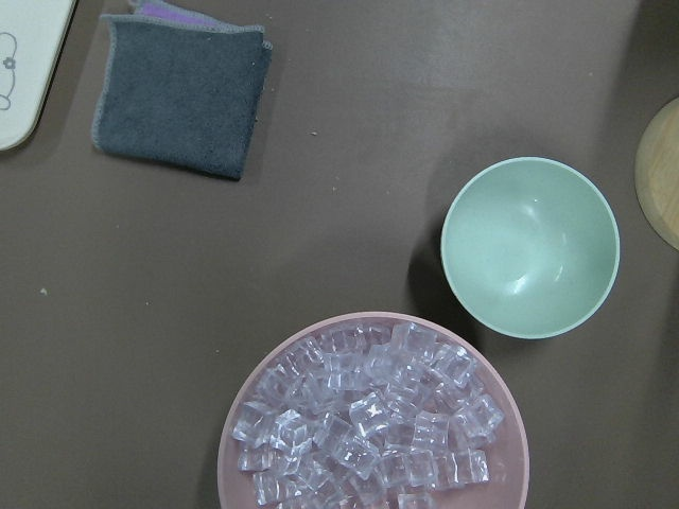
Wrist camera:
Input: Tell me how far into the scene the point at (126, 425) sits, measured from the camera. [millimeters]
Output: 399 mm
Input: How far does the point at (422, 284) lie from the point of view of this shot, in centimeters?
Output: 41.4 cm
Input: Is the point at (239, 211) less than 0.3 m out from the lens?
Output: nope
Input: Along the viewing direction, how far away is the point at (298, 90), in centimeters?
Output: 41.6 cm
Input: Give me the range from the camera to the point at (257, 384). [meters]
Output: 0.320 m
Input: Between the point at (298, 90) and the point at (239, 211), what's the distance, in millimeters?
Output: 114 mm
